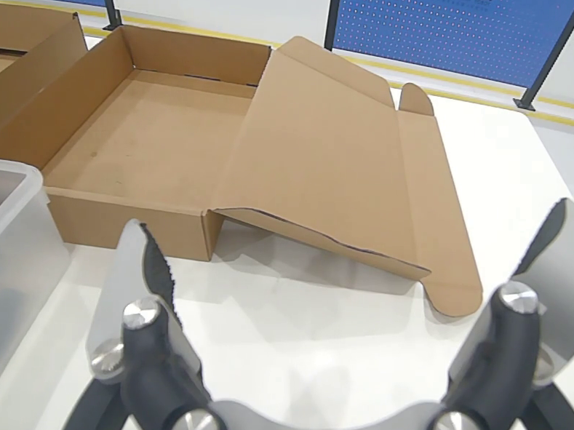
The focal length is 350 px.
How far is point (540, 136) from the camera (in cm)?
212.8
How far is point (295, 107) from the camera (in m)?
0.412
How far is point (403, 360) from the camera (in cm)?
28.0
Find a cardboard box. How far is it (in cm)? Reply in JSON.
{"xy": [161, 129], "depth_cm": 42.7}
